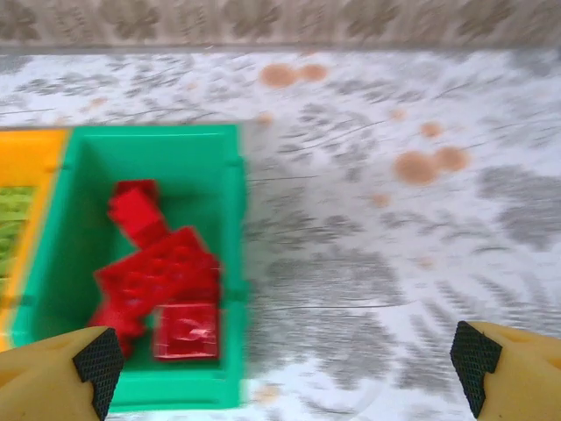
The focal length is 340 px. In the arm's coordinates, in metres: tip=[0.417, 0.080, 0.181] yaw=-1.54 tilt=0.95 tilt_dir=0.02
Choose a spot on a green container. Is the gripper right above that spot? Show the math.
Green container: at (231, 263)
Where the gripper would land: (283, 378)
Error right in the image: about -0.029 m
Error up in the image: about 0.056 m
Image right, in the arm's axes = (cos(yaw), sin(yaw)) = (cos(-1.54), sin(-1.54)) = (0.031, -1.000)
Image up, in the arm's axes = (-sin(yaw), cos(yaw)) = (1.000, 0.031)
Move = error right * image right + error up * image up = -0.029 * (0.031, -1.000) + 0.056 * (1.000, 0.031) = (0.055, 0.031) m
Target = tip + move = (0.417, 0.080) + (0.055, 0.031) = (0.472, 0.111) m
Distance to move = sqrt(0.055^2 + 0.031^2) = 0.063 m
Lined up (within 0.02 m)? 0.063 >= 0.02, so no
